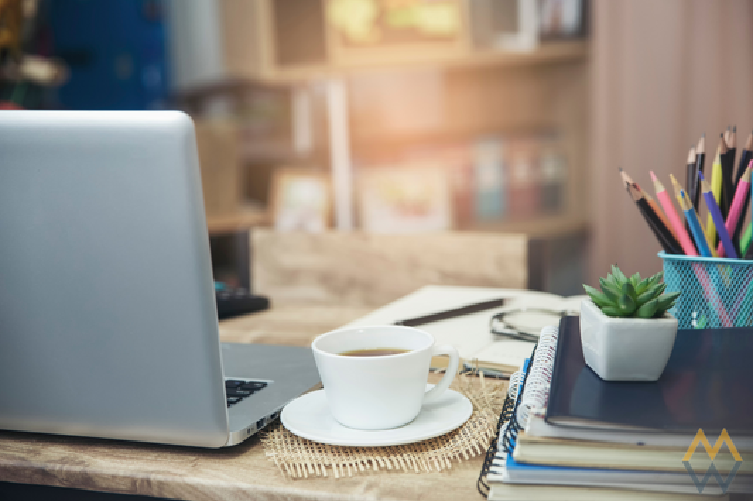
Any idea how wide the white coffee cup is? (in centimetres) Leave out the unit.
10.1

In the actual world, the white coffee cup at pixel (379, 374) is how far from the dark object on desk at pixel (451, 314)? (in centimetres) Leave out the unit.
36.1

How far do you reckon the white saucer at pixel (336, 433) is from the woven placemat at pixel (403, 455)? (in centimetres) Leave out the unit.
5.3

